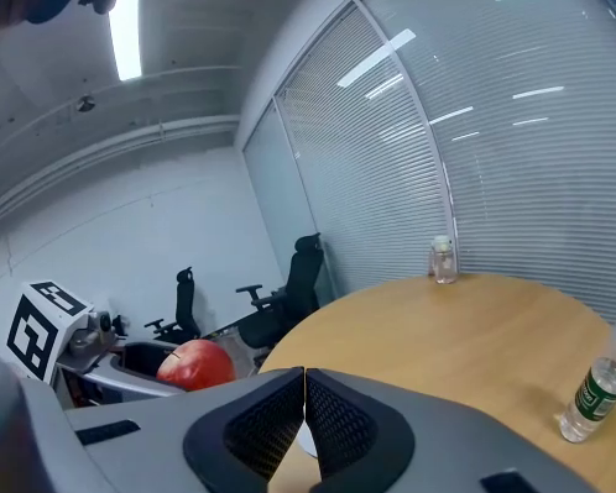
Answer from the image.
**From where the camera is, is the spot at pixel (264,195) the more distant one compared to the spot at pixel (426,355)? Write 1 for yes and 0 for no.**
1

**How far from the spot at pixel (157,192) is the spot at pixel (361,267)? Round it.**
Approx. 8 ft.

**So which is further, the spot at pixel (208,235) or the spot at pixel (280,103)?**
The spot at pixel (208,235).

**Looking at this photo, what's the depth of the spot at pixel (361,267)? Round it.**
Approx. 4 ft.

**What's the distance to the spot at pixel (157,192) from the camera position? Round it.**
Approx. 6 ft.

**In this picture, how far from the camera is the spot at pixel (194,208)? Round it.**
Approx. 7 ft.

